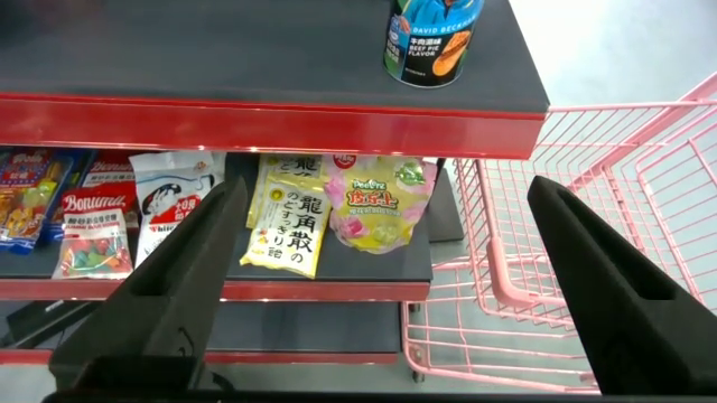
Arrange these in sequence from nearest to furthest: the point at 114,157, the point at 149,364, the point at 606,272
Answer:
the point at 149,364, the point at 606,272, the point at 114,157

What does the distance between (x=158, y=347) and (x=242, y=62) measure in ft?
0.885

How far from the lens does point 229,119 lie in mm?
279

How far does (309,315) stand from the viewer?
1014mm

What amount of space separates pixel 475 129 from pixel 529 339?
969 mm

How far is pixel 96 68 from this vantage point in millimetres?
281

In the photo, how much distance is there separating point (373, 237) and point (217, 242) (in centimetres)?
54.0

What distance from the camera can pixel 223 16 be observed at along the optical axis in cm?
33.1

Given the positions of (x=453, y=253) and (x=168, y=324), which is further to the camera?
(x=453, y=253)

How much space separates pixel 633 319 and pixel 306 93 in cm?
24.7

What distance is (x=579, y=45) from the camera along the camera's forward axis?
2.067 meters

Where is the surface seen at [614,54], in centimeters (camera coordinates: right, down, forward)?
(146.4, -83.6, 205.2)

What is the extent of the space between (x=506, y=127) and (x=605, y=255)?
226mm

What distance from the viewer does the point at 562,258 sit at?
0.103 m

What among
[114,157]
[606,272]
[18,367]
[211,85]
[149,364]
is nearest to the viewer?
[149,364]

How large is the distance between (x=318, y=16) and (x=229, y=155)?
49.0 centimetres

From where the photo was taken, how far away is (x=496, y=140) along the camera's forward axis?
300 mm

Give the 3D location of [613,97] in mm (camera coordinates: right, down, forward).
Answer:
(1343, -543, 1891)

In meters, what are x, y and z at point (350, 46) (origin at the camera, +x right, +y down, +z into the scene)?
(-0.004, -0.133, 0.312)

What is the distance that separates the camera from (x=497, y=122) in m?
0.290

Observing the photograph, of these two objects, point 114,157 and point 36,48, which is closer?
point 36,48

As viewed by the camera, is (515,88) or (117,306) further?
(515,88)

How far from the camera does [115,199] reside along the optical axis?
64.7cm
